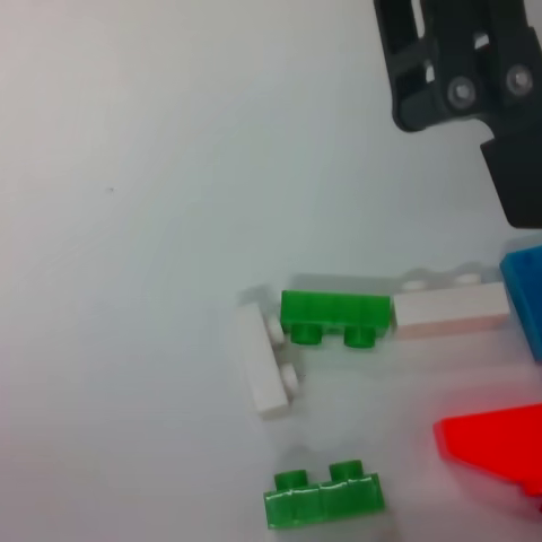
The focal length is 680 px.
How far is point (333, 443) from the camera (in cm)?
20.1
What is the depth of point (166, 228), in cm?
22.5
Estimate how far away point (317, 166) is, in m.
0.227
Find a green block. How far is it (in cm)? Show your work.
Location: (299, 503)
Endpoints: (265, 504), (379, 484)
Span in the image = √((379 − 265)² + (504 − 484)²) = 116 px
Real span ≈ 3.1 cm
Distance = focal length × real span / span in the image = 680 × 3.1 / 116 = 18.2 cm
